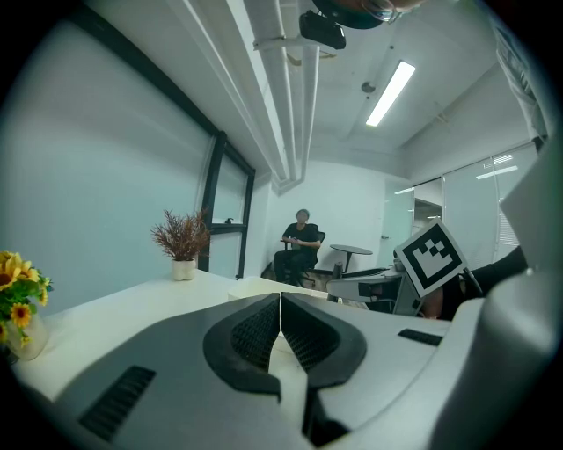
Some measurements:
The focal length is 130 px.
> Report the depth value at the point at 201,172. No need to be exact. Write numbers in words.
one hundred one centimetres
> Length of the straight line joining the point at 382,204 and the point at 379,255? No need to be exact. Write numbers in words.
one hundred eighteen centimetres
> Please report the distance between the lens and the point at 379,255. No need to be exact. Write numbers in words.
two hundred sixty-two centimetres
